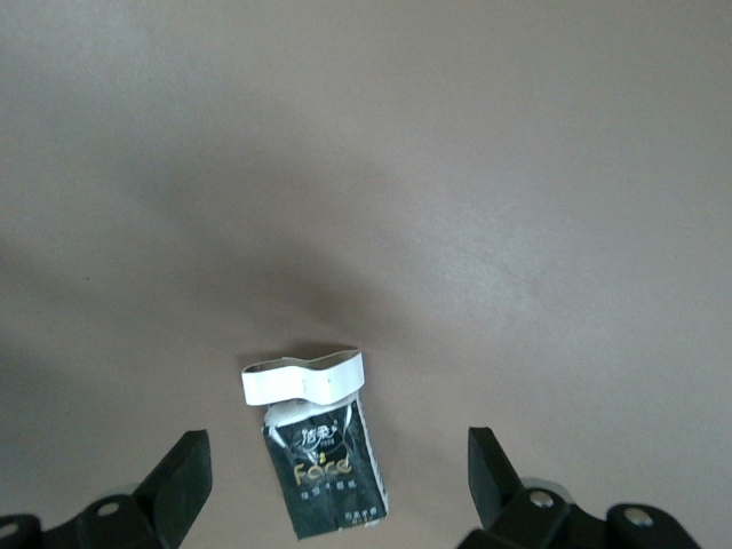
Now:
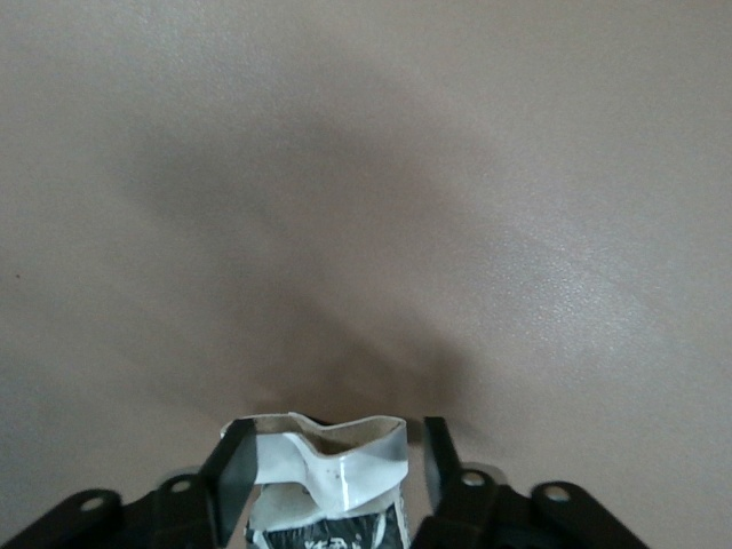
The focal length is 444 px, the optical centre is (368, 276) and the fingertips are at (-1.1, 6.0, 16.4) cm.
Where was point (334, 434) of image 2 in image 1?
[316, 364]
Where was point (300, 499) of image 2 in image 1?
[296, 406]
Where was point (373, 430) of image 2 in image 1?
[341, 357]
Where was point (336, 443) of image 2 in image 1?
[318, 367]
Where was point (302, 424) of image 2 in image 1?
[295, 362]
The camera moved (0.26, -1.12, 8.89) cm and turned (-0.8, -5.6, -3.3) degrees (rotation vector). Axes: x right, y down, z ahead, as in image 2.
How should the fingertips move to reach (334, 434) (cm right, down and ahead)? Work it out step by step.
Match in image 1: (316, 364)
Lens distortion: small
Corrected for the turn = (316, 364) rotated by (0.8, 5.6, 3.3) degrees = (355, 355)
Parallax in y = 355 - 434 = -79 px
Pixels from centre = 355 - 276 = 79 px
Depth = (focal length * move down - pixels from centre * move ahead) / parallax = (444 * (-1.12) - 79 * 8.89) / (-79) = (-497.28 - 702.31) / (-79) = -1199.59 / (-79) = 15.2 cm
Right of the camera = (x - centre x) * depth / focal length = (334 - 368) * 15.2 / 444 = -1.2 cm
Down from the camera = (y - centre y) * depth / focal length = (434 - 276) * 15.2 / 444 = 5.4 cm
Offset = (right, down, depth) - fingertips = (-1.2, 5.4, 15.2) - (-1.1, 6.0, 16.4) = (-0.1, -0.6, -1.2) cm
If I closed now, would that point be between the fingertips? yes
